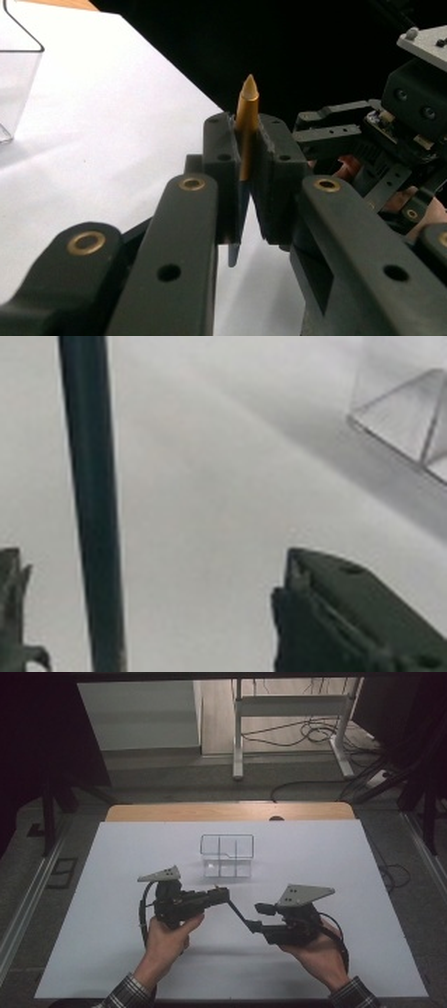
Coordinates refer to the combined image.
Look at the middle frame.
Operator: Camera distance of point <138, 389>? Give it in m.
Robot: It's roughly 0.346 m from the lens.
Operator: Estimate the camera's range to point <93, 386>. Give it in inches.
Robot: Estimated at 4.4 in.
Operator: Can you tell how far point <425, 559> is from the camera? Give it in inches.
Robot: Around 10.8 in.
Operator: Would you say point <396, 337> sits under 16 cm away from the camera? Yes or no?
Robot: no
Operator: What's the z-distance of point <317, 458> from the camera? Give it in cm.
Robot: The camera is 31.2 cm from point <317, 458>.
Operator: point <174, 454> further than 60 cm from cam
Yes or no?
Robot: no
